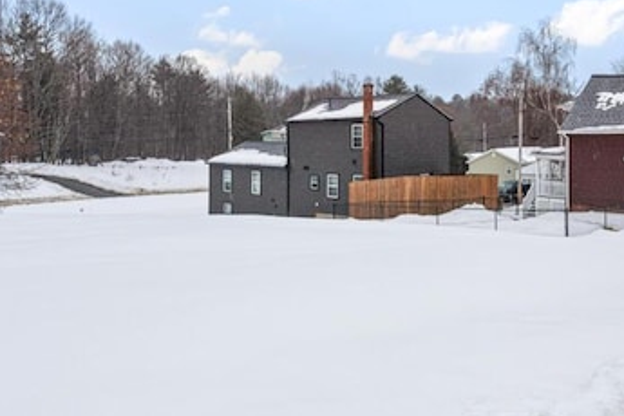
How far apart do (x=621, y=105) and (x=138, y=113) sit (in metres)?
60.0

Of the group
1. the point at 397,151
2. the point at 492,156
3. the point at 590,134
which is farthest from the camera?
the point at 492,156

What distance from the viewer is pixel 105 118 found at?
244ft

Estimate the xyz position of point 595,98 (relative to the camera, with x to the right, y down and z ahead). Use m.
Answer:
(12.28, -4.74, 28.70)

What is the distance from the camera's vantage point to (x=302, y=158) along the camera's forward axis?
3828 centimetres

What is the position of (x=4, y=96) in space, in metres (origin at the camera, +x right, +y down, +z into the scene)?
(-11.00, -4.03, 26.36)

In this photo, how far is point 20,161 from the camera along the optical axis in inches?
2540

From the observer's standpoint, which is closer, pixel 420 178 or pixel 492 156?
pixel 420 178

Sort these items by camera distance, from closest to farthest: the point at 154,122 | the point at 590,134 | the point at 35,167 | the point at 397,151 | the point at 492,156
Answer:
the point at 590,134, the point at 397,151, the point at 492,156, the point at 35,167, the point at 154,122

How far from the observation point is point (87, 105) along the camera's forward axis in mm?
72815

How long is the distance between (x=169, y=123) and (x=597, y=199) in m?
60.8

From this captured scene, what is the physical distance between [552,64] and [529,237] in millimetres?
43880

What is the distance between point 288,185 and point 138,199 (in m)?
18.5

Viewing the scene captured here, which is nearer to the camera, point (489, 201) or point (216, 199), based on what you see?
point (489, 201)

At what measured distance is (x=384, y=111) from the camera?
35.5 meters

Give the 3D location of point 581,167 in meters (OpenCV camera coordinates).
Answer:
(11.21, -1.70, 27.69)

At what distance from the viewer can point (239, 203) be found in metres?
41.2

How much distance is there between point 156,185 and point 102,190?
654cm

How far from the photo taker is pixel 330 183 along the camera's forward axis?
37.3 metres

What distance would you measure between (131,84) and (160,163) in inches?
536

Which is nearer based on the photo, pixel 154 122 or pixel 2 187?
pixel 2 187

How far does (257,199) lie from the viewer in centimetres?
4063

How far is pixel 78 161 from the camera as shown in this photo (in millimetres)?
73920
